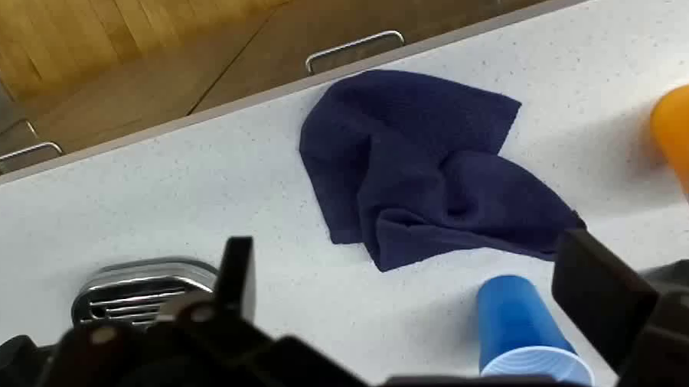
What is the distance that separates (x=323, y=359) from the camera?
0.307ft

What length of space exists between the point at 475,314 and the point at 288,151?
260 millimetres

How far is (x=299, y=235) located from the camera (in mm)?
566

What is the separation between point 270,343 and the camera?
98 mm

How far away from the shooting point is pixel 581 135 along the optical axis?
491mm

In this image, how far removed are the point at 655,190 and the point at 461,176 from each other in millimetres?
166

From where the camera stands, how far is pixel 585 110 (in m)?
0.48

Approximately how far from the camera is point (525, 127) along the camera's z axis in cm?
49.1

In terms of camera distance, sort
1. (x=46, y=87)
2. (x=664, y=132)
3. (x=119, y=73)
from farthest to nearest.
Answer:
(x=46, y=87) > (x=119, y=73) > (x=664, y=132)

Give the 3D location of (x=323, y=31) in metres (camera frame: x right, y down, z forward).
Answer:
(-0.029, -0.220, 0.765)

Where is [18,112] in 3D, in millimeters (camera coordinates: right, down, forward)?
(-648, -161, 1071)

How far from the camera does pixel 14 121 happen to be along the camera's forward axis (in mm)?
1000

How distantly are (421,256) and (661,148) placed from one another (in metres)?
0.20

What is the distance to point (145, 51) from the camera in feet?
3.94

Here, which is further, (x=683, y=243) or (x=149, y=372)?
(x=683, y=243)

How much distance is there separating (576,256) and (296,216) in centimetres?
41.8

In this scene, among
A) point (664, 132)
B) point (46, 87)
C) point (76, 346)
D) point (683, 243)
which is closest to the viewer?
point (76, 346)

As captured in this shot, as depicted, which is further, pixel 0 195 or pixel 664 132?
pixel 0 195

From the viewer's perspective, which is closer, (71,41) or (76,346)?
(76,346)

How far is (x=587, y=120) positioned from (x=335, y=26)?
39.3cm

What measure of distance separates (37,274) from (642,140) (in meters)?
0.63

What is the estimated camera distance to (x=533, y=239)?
509 mm

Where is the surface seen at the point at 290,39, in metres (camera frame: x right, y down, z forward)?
(-0.078, -0.220, 0.798)
